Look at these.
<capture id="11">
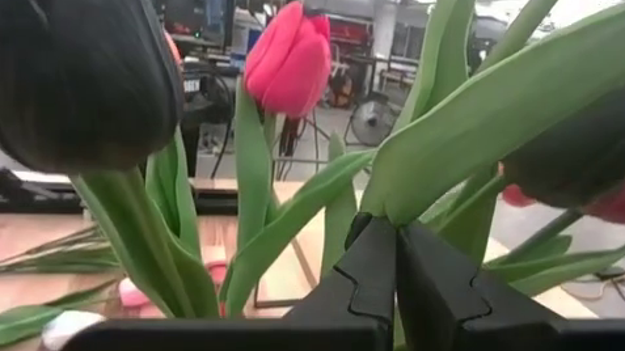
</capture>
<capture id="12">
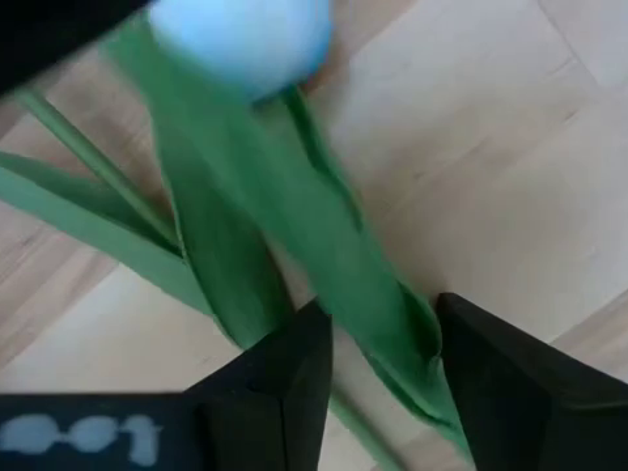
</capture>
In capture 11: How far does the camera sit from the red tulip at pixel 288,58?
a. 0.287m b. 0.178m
b
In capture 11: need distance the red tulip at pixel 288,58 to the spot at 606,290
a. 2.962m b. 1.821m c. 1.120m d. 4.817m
a
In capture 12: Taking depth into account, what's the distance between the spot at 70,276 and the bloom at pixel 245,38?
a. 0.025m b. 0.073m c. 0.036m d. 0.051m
b
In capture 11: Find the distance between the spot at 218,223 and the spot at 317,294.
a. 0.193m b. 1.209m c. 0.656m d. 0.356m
c
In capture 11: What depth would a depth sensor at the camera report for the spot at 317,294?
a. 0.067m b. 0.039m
a
